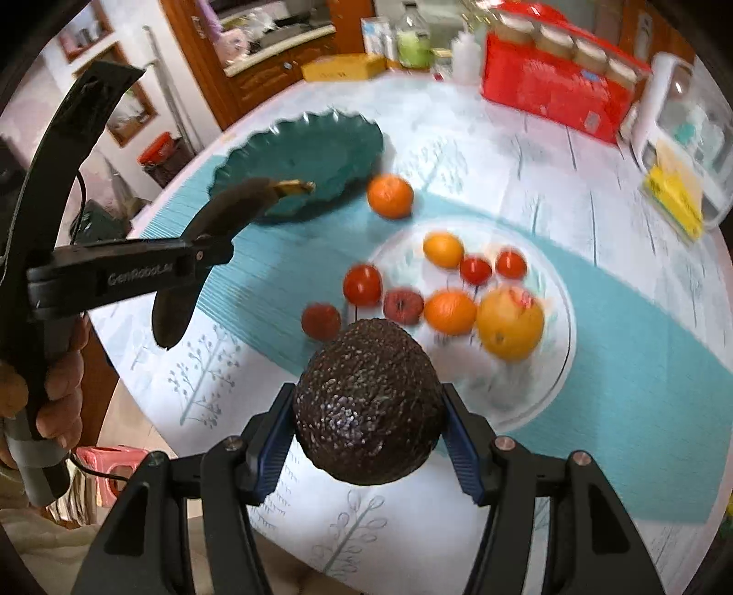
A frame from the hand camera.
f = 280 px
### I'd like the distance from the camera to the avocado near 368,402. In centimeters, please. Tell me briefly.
Its depth is about 8.9cm.

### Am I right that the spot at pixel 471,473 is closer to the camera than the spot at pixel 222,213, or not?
yes

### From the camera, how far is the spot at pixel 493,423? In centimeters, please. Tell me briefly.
Approximately 18.3cm.

